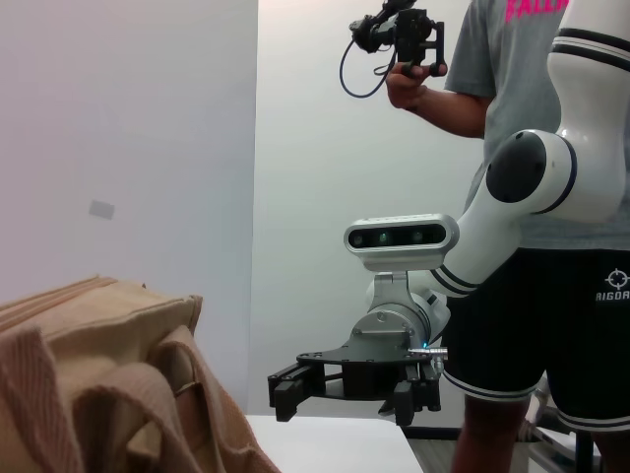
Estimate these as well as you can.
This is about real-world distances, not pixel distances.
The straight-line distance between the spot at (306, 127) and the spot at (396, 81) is 1.556 meters.
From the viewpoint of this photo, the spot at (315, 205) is 2.594 meters away.
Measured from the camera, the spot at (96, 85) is 0.864 meters away.
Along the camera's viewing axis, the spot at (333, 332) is 2.558 meters out.
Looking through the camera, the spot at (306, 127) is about 2.602 meters away.
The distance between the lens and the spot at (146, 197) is 0.875 meters.
